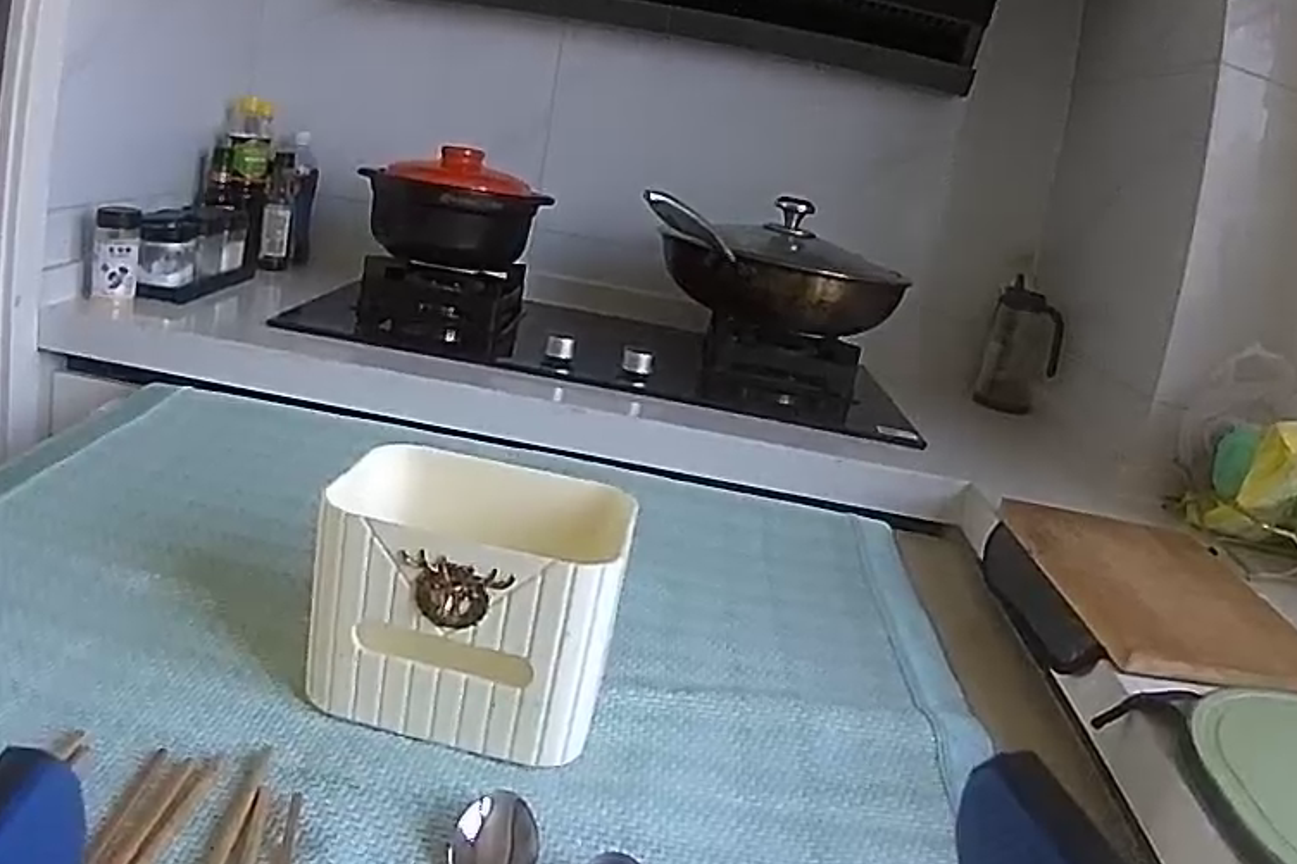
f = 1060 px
[request] In the photo, is the black pot @ (442,223) right or left of the wooden board @ (1170,613)?
[reply] left
[request] From what you can see on screen, is the black pot @ (442,223) up or down from the cream ribbed utensil box @ (461,582)?
[reply] up
[request] The wooden board @ (1170,613) stays where it is. Does the cream ribbed utensil box @ (461,582) need to be moved left or right to reach it?
[reply] right
[request] To place the wooden board @ (1170,613) at the black pot @ (442,223), would a person move it down or up in the picture?
[reply] up
[request] Toward the wooden board @ (1170,613): does the black pot @ (442,223) go closer to the camera or farther from the camera?
[reply] closer
